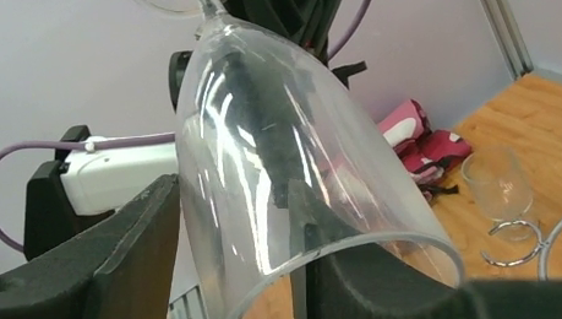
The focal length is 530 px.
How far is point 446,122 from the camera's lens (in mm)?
1030

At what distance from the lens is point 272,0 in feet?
0.971

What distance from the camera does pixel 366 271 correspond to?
8.3cm

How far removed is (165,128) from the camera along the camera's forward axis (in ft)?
2.849

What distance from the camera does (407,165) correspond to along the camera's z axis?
2.914ft

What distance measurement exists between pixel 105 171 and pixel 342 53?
0.559 metres

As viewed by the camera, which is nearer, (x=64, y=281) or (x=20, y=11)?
(x=64, y=281)

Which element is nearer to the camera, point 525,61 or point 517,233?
point 517,233

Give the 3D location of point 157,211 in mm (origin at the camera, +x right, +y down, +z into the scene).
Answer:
(-27, 11, 114)

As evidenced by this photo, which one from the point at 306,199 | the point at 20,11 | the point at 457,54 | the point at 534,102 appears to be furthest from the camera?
the point at 457,54

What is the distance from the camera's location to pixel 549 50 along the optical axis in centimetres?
92.7

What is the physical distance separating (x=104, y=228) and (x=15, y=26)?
764 mm

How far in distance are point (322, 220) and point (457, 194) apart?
2.551ft

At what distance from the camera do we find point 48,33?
76.0cm

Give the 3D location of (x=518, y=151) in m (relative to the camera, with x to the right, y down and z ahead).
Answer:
(0.369, -0.014, 0.842)

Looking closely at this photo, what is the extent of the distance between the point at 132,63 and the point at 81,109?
4.37 inches

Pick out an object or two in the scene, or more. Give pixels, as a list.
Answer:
- bowl (278, 134)

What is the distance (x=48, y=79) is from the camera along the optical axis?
2.573 feet
